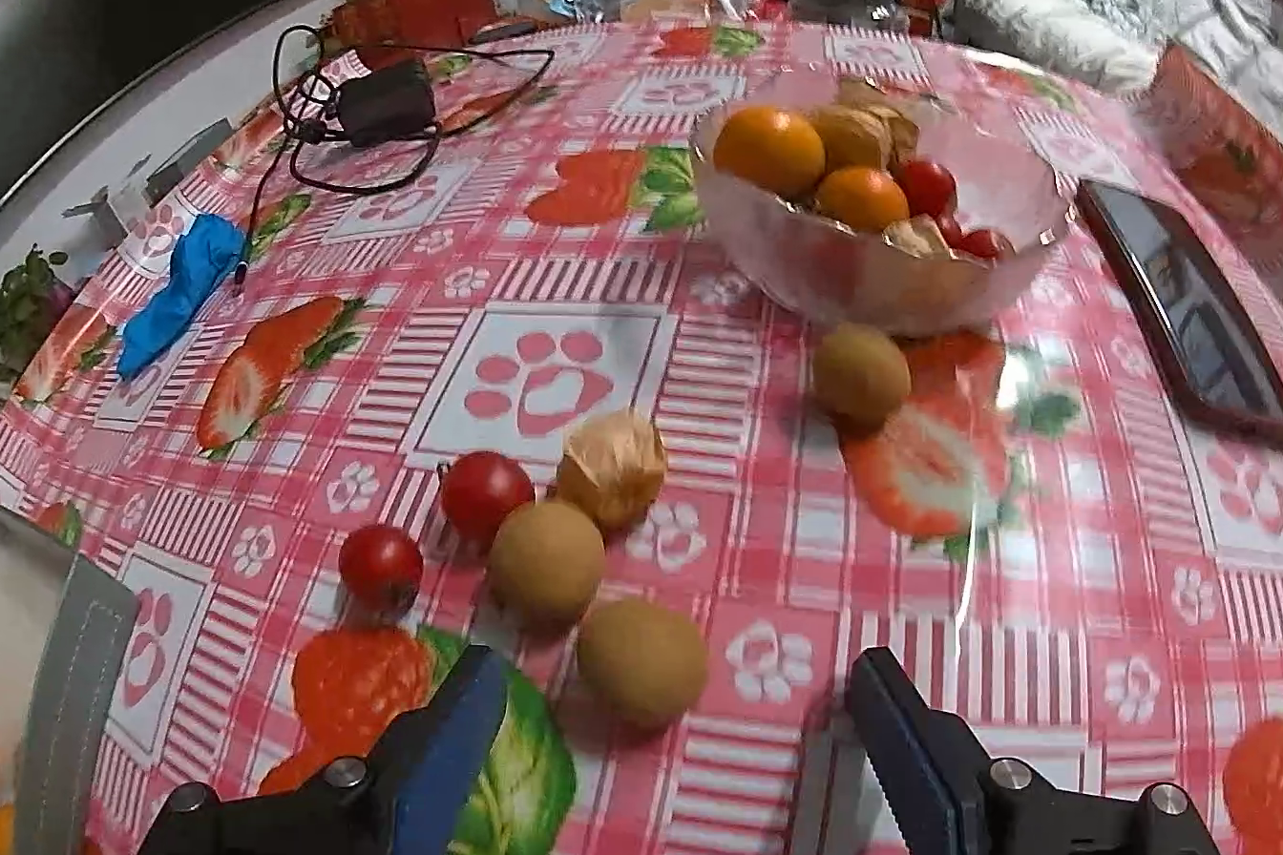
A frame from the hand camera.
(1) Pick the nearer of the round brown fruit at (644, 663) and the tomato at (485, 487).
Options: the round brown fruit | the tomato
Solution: the round brown fruit
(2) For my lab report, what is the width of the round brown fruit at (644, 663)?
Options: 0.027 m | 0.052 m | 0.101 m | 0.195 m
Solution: 0.027 m
